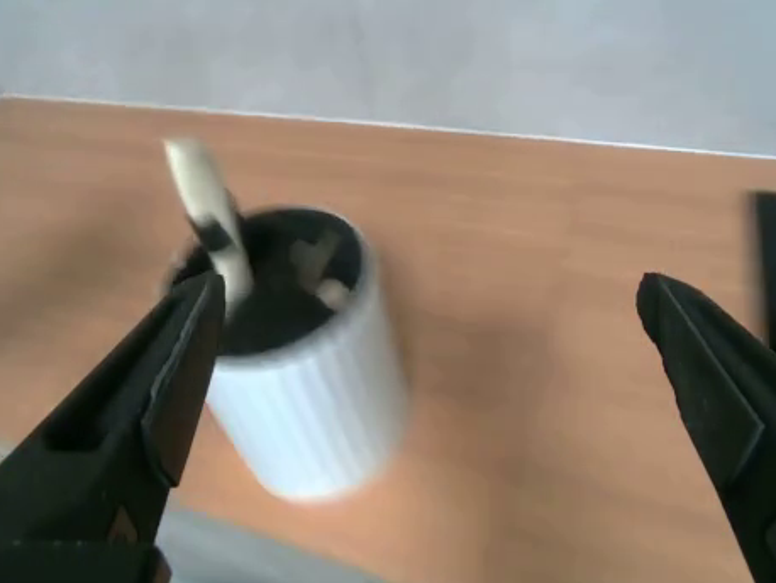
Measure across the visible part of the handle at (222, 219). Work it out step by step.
Real size ~ 2.6 cm
Endpoints: (195, 230), (238, 213)
Size in the image = sqrt((238 - 195)**2 + (230 - 213)**2) = 46 px
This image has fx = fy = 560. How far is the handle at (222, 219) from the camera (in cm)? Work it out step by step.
Distance from the camera = focal length * real size / size in the image = 560 * 2.6 / 46 = 31.7 cm
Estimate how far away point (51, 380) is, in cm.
60.2
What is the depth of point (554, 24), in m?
0.61
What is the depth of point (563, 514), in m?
0.43
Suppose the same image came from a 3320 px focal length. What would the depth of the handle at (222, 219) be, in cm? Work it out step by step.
Distance from the camera = focal length * real size / size in the image = 3320 * 2.6 / 46 = 187.7 cm
